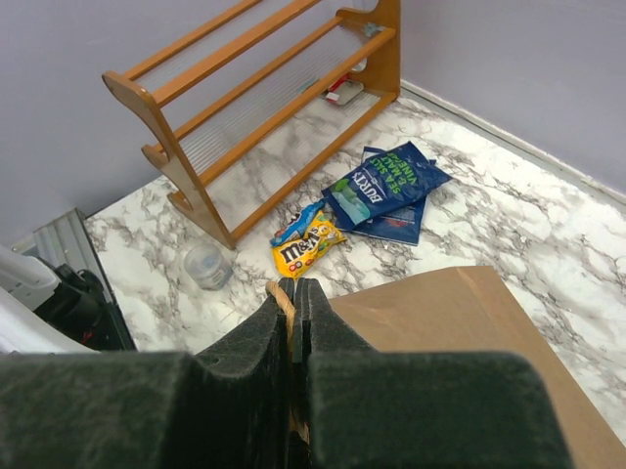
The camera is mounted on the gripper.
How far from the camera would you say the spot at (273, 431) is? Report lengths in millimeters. 62 mm
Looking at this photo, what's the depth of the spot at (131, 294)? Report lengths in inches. 25.3 in
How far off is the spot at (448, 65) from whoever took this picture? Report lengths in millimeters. 742 mm
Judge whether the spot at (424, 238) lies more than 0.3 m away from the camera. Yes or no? yes
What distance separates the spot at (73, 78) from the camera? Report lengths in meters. 0.653 m
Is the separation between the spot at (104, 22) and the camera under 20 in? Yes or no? no
